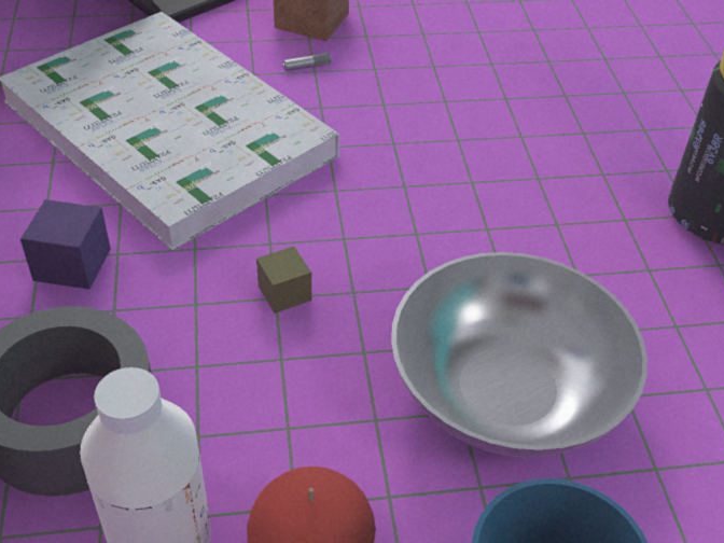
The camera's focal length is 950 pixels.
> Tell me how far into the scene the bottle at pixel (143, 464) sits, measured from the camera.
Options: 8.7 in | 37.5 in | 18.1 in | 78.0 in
18.1 in
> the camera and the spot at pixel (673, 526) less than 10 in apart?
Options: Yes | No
No
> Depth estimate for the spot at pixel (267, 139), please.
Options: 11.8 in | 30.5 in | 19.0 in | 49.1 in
30.5 in
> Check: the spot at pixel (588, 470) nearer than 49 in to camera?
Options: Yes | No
Yes
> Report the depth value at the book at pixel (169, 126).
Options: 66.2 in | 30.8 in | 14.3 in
30.8 in
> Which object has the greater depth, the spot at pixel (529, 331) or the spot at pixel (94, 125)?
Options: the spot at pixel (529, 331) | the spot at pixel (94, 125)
the spot at pixel (94, 125)
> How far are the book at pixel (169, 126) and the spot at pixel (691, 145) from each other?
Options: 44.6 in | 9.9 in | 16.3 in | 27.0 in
16.3 in
